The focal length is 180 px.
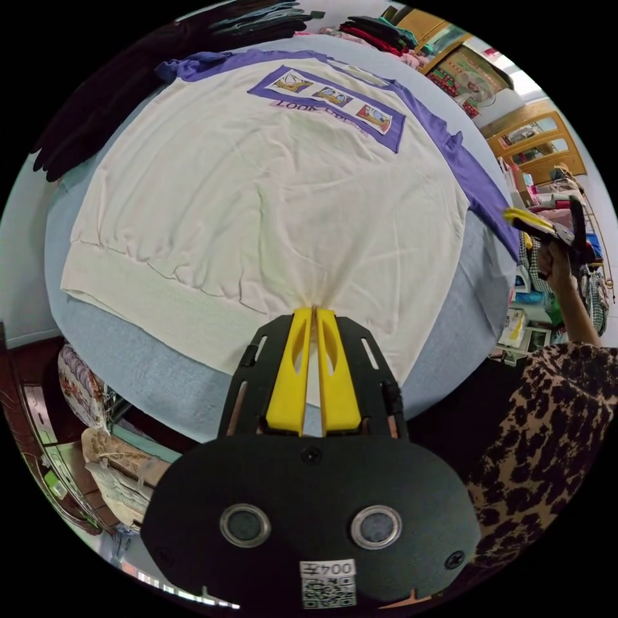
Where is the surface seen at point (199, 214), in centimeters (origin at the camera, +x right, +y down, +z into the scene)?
(-10.6, -9.6, 13.8)

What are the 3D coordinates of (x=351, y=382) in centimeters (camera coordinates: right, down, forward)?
(1.8, 2.9, 7.4)

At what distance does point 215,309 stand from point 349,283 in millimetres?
129

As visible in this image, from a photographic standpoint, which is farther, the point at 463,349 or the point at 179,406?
the point at 463,349

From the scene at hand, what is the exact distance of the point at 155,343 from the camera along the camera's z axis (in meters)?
0.144

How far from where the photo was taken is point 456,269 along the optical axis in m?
0.215

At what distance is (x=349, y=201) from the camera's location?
171mm

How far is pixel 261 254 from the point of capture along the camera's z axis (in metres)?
0.153

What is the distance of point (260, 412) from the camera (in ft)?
0.203

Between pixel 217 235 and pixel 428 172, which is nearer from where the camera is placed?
pixel 217 235

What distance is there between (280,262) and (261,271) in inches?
0.75

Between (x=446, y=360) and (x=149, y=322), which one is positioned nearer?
(x=149, y=322)

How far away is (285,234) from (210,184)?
0.100 metres

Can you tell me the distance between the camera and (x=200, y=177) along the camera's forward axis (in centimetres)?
13.6

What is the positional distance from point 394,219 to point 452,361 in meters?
0.230

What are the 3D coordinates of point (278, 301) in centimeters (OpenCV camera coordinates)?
(-2.9, -1.2, 16.0)

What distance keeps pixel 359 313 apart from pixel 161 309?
0.198 m

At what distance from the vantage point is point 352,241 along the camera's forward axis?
174 mm

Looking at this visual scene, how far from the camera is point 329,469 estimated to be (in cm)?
4.2

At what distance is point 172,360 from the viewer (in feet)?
0.491

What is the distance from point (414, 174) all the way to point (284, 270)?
0.240 m
